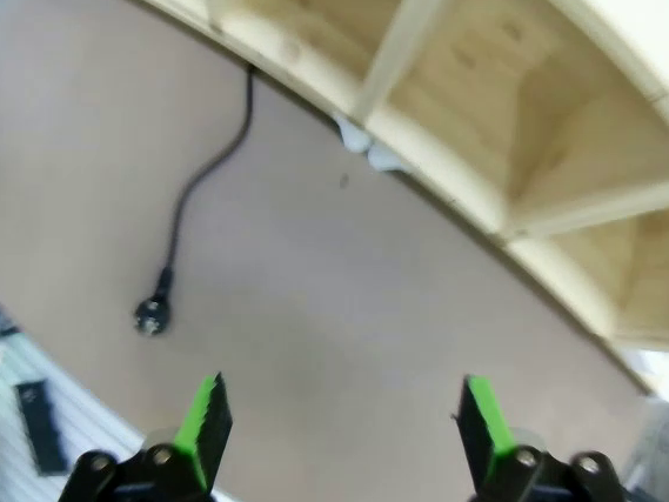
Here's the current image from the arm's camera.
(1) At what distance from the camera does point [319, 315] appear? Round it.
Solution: 18 in
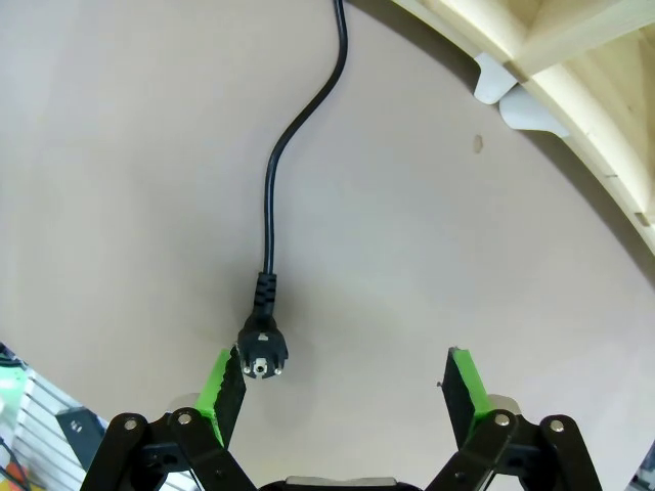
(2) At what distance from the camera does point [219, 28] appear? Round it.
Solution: 10 in
